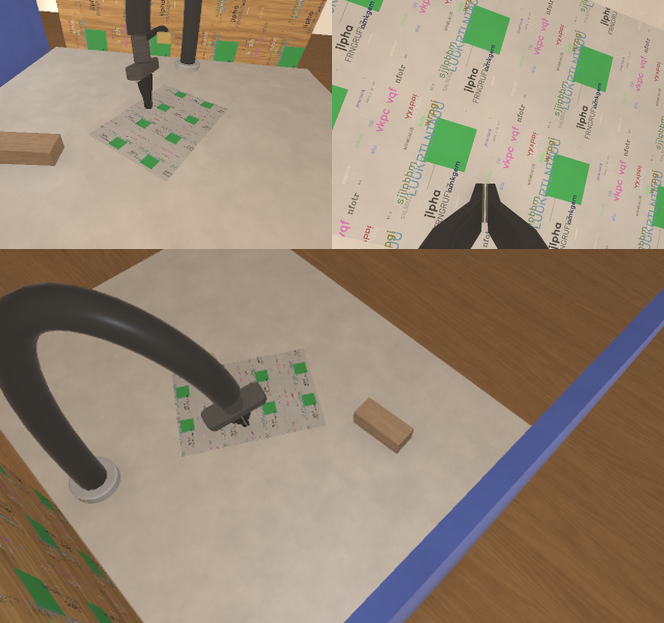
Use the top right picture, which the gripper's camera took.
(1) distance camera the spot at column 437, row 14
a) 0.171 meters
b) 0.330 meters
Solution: a)
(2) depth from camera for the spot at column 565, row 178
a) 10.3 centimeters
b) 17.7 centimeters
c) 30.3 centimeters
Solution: b)
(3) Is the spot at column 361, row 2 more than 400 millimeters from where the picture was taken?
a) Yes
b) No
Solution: b)
